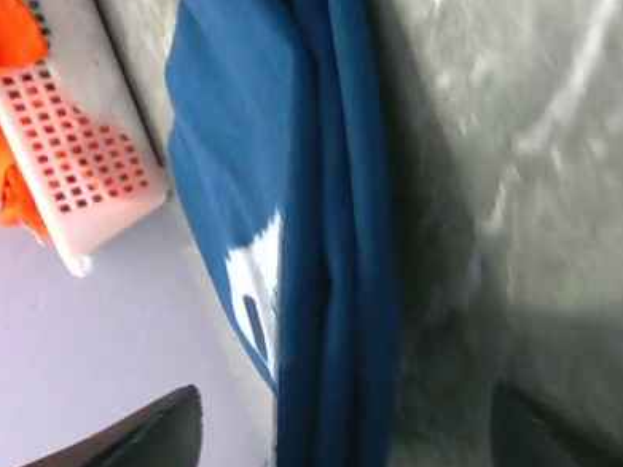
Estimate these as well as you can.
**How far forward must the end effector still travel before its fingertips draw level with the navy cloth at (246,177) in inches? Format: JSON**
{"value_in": 3.7}

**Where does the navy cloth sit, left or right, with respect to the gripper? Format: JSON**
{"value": "left"}

